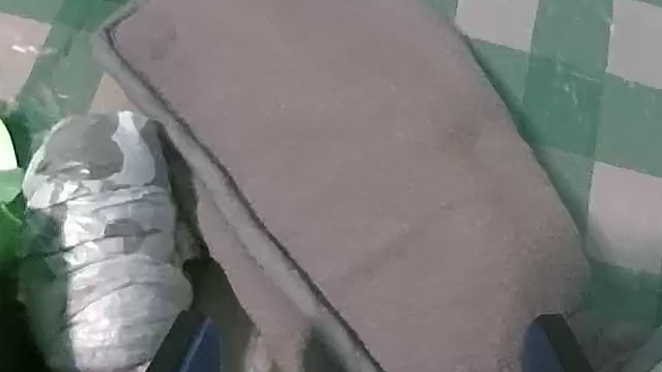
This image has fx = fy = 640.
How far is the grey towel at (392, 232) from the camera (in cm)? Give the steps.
Actual span ≈ 9.0 cm
Edges: (246, 314), (535, 153)
Apparent span = √((535 - 246)² + (314 - 153)²) = 331 px
Depth = focal length × actual span / apparent span = 640 × 9.0 / 331 = 17.4 cm
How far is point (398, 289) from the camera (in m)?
0.15
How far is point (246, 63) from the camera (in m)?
0.18
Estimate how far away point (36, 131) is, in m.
0.21
